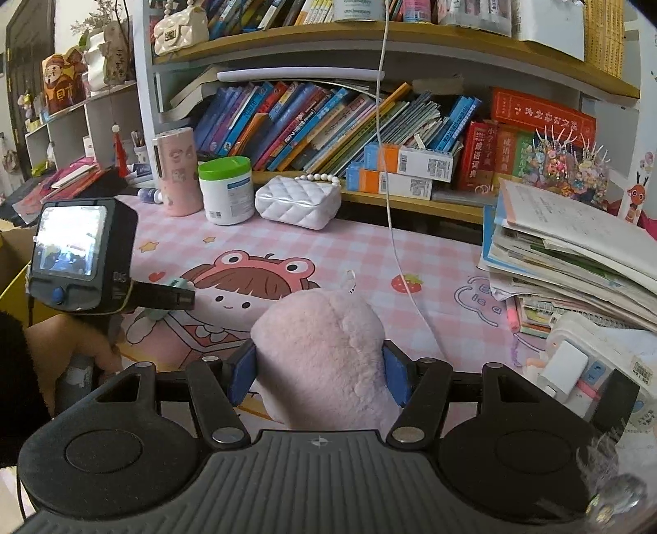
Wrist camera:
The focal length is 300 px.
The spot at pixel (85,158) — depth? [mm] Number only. 789
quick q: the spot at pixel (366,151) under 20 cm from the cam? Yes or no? no
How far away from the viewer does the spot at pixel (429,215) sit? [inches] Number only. 19.3
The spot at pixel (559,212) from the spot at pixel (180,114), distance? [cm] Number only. 71.3
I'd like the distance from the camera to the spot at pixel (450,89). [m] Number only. 0.455
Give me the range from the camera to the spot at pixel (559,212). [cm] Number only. 27.4
